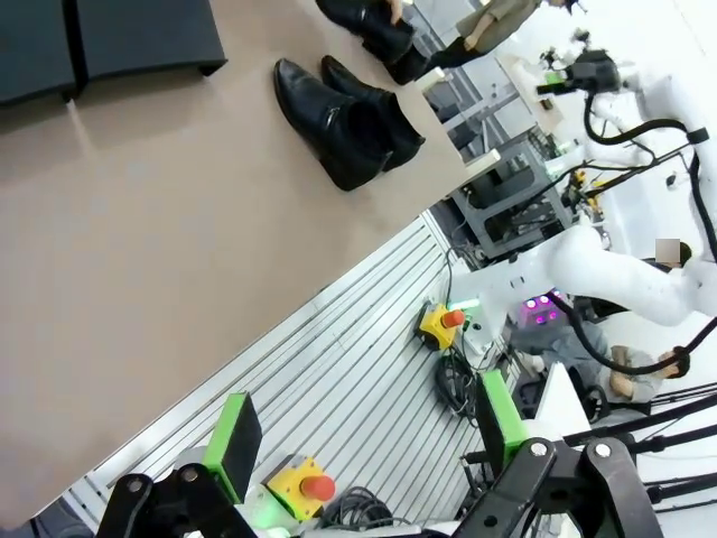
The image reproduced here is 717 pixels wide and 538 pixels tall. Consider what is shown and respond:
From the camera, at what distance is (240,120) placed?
56.7 centimetres

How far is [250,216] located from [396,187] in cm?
35.4

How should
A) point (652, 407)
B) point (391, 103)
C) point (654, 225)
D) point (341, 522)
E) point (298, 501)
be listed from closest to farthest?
point (298, 501)
point (341, 522)
point (391, 103)
point (652, 407)
point (654, 225)

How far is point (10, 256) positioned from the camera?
299 millimetres

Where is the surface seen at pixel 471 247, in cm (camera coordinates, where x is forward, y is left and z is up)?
(286.5, -79.3, 20.6)

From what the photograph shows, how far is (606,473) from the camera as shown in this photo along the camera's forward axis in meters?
0.084

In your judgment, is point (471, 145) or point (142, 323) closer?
point (142, 323)

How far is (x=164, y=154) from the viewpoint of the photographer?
46.2 centimetres

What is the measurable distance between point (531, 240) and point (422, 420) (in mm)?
2158

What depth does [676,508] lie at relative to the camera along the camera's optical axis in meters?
1.594

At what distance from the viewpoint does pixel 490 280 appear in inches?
37.33

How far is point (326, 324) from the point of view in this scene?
74.4 centimetres

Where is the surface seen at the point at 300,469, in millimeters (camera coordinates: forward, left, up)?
(549, 89, -285)

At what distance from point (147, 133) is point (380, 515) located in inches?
27.96

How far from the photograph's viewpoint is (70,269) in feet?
1.132

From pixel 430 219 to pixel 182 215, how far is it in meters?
0.772

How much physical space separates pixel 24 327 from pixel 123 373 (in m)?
0.116

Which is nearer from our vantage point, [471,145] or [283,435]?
[283,435]

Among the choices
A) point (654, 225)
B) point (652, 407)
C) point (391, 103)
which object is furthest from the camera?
point (654, 225)

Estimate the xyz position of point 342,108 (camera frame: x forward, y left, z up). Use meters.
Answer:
(0.617, 0.031, 0.269)

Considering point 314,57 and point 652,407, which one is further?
point 652,407

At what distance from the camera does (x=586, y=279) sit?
2.533ft

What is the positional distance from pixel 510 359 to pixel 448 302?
30.9cm
